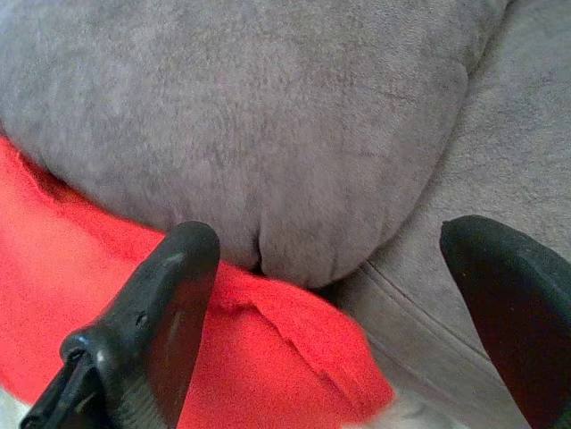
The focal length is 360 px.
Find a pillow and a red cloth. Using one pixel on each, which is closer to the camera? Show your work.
Pillow: pixel (286, 124), depth ≈ 12.7 cm
Red cloth: pixel (284, 361), depth ≈ 10.0 cm
Depths: 10.0 < 12.7
Closer to the camera: red cloth
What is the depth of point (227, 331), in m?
0.11
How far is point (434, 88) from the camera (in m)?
0.16
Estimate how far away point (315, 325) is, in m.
0.10
